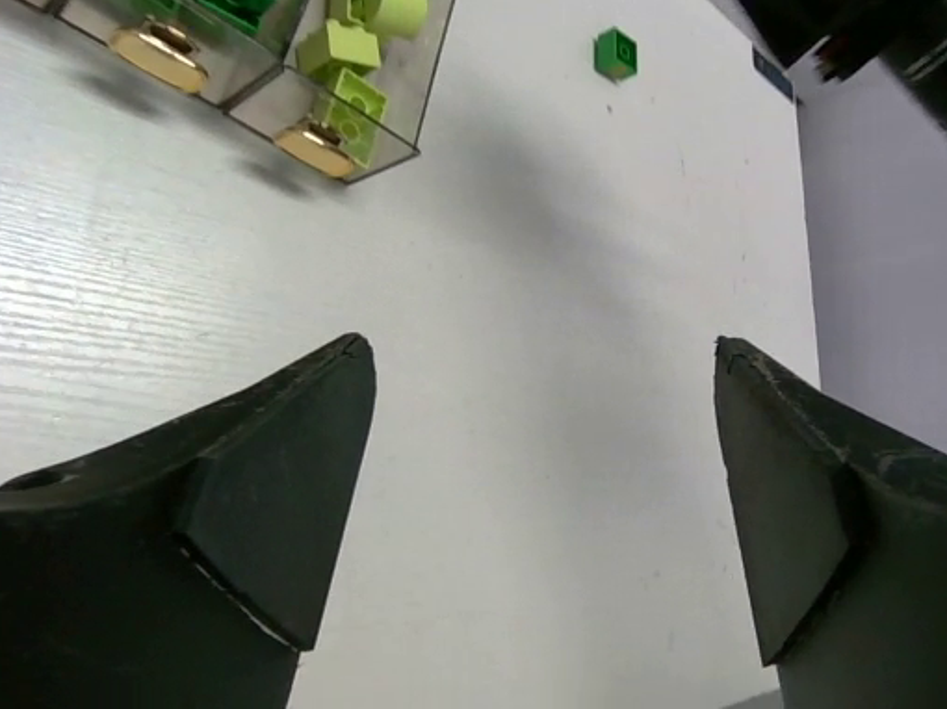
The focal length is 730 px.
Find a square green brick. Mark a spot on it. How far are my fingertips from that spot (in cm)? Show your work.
Where the fingertips would meet: pixel (540, 352), depth ≈ 14.9 cm
Square green brick: pixel (615, 54), depth ≈ 61.0 cm
Ahead = object depth - fingertip depth = 61.0 - 14.9 = 46.1 cm
Right of the fingertips ≈ 4.6 cm
Down from the fingertips ≈ -19.8 cm
Total distance = √(ahead² + right² + down²) = √(46.1² + 4.6² + (-19.8)²) = 50.4 cm
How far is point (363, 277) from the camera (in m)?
0.411
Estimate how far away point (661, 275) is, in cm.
64.0
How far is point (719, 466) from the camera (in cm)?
65.0
